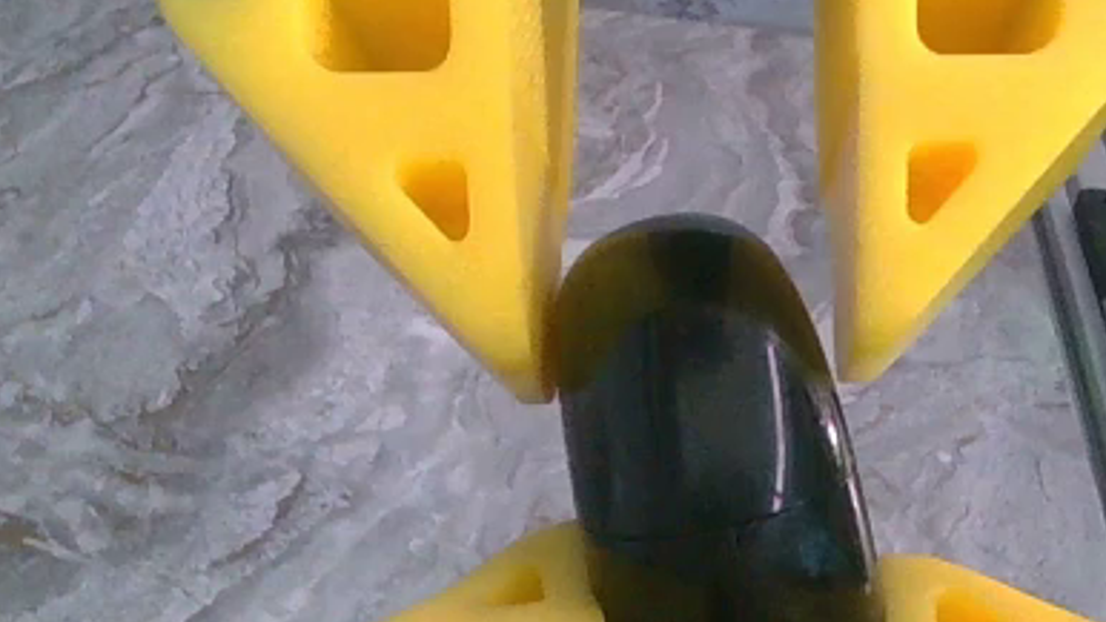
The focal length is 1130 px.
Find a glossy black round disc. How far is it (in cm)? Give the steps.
Location: (712, 485)
Endpoints: (587, 552), (861, 492)
Apparent size = sqrt((861 - 587)**2 + (552 - 492)**2) = 280 px
True size ~ 2.0 cm
Distance = focal length * true size / apparent size = 1130 * 2.0 / 280 = 8.1 cm
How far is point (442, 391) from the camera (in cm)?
40.1
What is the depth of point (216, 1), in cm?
8.5
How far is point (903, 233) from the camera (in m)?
0.084
